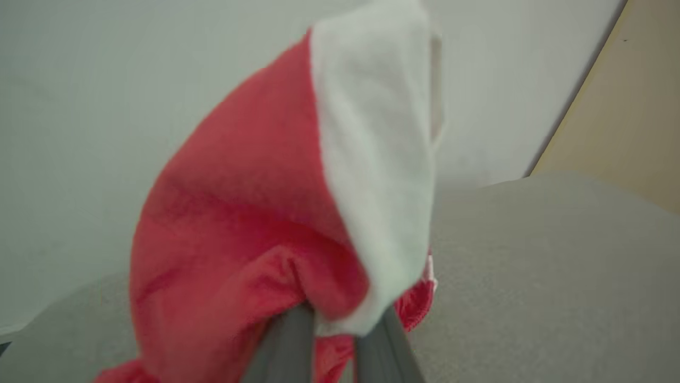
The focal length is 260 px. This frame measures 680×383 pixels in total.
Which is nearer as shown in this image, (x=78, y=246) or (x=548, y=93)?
(x=78, y=246)

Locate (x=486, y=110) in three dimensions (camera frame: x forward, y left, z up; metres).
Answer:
(0.572, -0.330, 0.228)

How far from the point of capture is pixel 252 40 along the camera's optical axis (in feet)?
1.07

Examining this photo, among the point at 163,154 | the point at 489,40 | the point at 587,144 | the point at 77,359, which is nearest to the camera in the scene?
the point at 77,359

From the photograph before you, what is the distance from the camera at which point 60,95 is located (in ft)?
0.88

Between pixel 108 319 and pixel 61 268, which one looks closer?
pixel 108 319

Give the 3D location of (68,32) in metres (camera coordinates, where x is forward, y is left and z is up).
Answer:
(0.244, 0.278, 0.184)

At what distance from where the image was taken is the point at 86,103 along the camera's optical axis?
28.5 cm

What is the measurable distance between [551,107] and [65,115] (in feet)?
3.19

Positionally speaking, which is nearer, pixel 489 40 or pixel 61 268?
pixel 61 268

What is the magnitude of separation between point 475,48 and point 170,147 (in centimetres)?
54.7

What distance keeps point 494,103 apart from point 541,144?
1.000 feet

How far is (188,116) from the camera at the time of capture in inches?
13.47

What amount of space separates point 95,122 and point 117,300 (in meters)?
0.26

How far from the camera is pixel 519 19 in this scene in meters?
0.47

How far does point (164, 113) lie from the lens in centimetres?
32.7

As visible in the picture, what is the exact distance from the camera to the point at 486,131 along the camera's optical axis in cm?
61.2

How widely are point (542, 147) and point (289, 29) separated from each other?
79.4 centimetres

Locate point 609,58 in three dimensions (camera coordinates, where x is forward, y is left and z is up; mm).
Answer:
(607, -689, 391)

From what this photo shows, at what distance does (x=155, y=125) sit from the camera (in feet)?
1.08

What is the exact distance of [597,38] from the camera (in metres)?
0.58

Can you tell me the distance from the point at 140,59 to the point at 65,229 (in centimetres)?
25.9

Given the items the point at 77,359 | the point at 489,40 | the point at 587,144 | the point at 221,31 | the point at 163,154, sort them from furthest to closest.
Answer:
the point at 587,144 > the point at 489,40 > the point at 163,154 > the point at 221,31 > the point at 77,359
